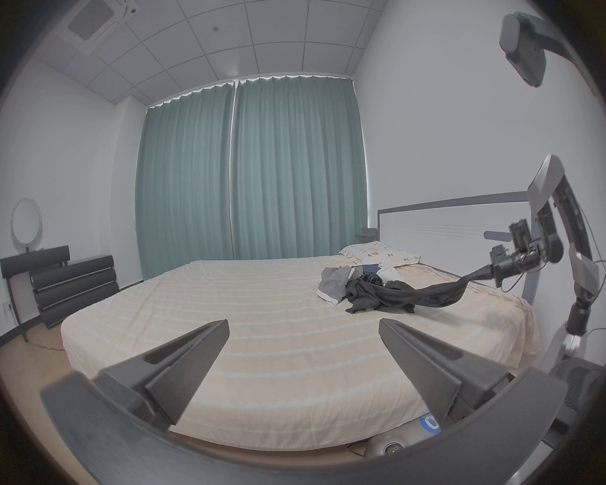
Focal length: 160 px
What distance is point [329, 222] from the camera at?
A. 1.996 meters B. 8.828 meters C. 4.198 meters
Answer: A. 1.996 meters
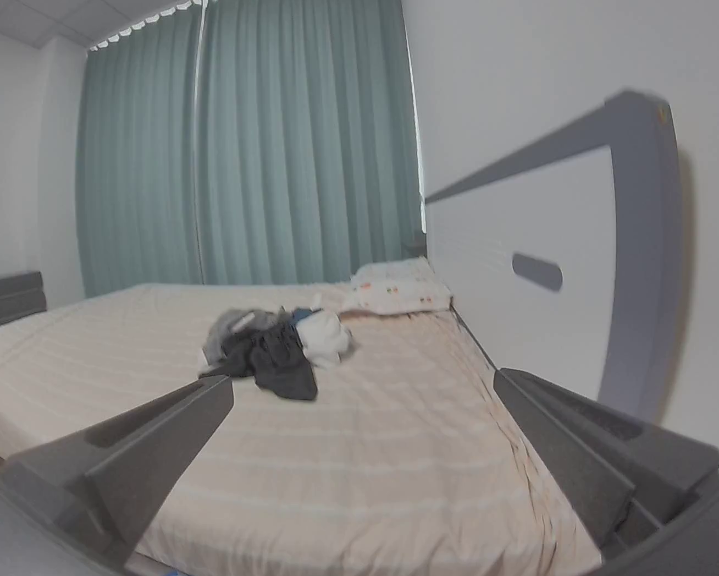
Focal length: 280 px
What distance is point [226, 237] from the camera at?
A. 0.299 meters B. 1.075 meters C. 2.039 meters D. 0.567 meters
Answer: C. 2.039 meters
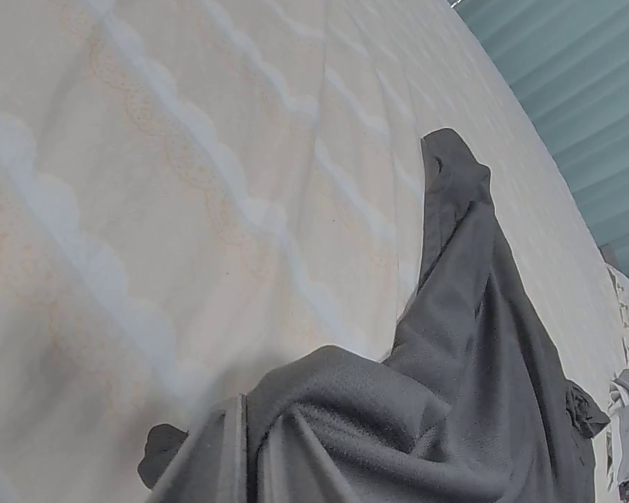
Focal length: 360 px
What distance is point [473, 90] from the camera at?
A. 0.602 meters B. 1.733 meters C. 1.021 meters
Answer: A. 0.602 meters
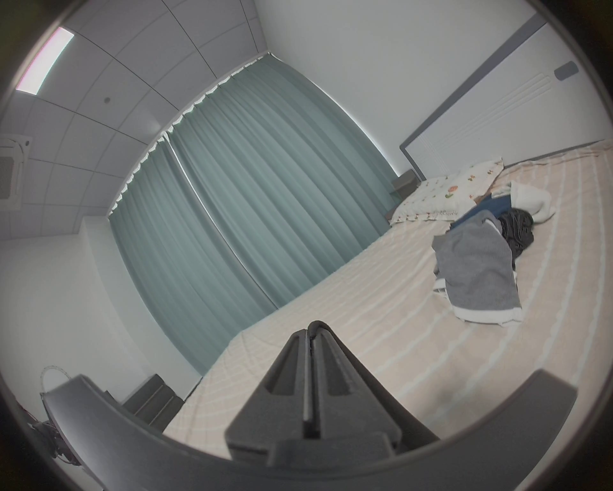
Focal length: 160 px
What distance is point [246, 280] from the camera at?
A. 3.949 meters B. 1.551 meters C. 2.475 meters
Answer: B. 1.551 meters
